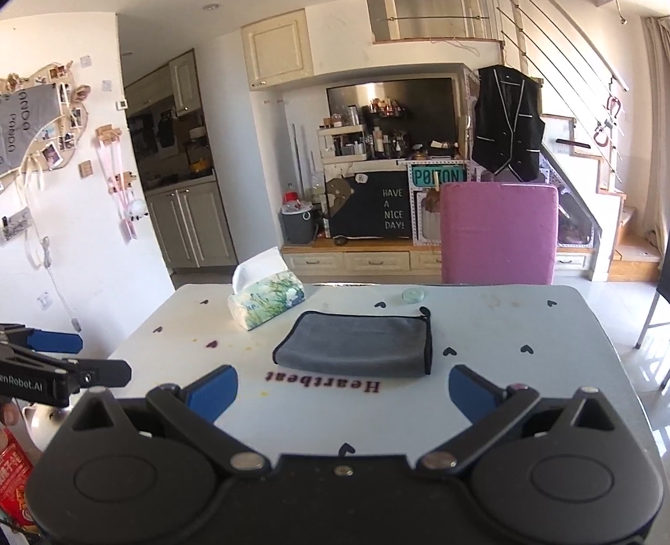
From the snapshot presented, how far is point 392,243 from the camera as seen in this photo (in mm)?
2330

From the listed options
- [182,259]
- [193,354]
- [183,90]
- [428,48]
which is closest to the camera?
[193,354]

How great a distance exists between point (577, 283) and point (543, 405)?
2537 millimetres

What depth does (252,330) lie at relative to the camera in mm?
750

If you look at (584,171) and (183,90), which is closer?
(584,171)

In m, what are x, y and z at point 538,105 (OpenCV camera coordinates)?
(1.213, -1.027, 1.500)

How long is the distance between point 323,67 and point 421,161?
34.69 inches

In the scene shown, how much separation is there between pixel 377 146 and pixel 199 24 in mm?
1520

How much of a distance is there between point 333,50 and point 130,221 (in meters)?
1.539

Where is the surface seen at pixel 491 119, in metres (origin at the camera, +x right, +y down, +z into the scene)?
(0.922, -0.925, 1.638)

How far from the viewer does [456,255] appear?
189.0cm

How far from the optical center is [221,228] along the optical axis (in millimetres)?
2632

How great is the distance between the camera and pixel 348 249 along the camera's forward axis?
2.398 m

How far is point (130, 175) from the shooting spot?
1203mm

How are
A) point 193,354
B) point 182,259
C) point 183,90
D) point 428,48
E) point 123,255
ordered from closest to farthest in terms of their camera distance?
1. point 193,354
2. point 123,255
3. point 428,48
4. point 183,90
5. point 182,259

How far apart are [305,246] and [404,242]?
2.513 ft

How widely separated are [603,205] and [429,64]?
152.0 cm

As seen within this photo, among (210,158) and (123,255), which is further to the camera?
(210,158)

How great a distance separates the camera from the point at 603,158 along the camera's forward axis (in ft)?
5.007

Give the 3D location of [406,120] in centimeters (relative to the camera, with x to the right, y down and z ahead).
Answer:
(50.6, -110.5, 214.9)

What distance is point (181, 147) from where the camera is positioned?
2786 mm

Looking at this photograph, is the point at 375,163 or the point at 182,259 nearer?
the point at 375,163

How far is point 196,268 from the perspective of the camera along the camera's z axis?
3015mm
